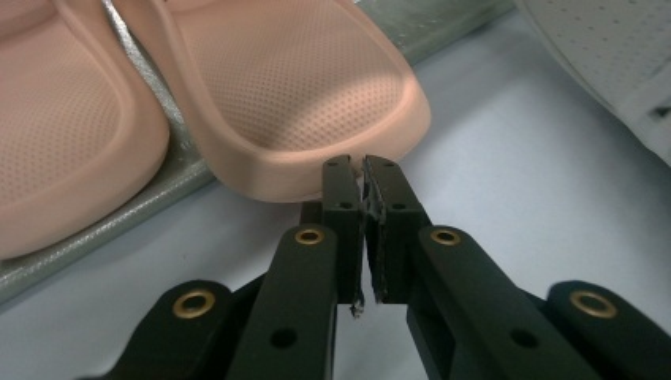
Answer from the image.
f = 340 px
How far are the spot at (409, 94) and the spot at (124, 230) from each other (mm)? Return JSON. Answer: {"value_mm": 124}
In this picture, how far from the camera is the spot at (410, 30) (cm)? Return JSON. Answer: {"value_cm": 19.9}
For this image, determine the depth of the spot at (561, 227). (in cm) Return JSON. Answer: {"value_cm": 13.4}
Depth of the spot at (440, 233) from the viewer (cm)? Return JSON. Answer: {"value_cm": 7.5}
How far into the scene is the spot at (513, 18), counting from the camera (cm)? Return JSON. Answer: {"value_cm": 20.7}
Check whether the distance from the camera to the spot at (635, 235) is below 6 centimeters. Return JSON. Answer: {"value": false}
